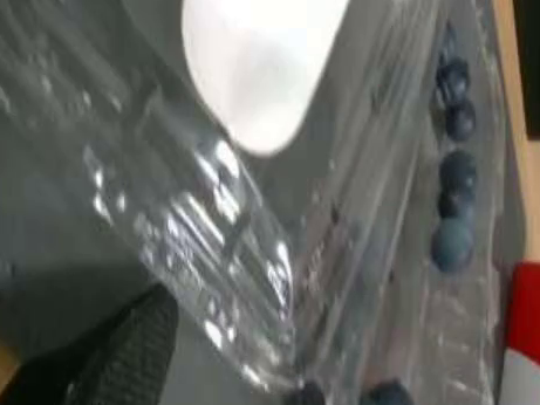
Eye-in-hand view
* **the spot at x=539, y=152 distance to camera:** 25.9 in
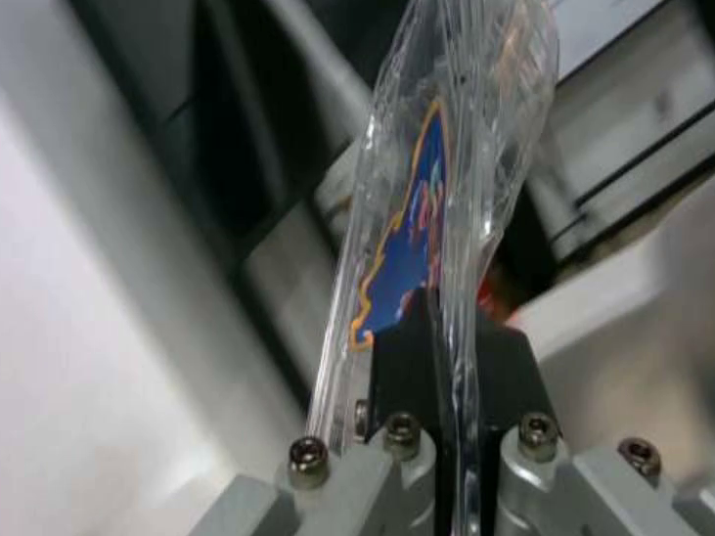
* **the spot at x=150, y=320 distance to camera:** 31.2 in
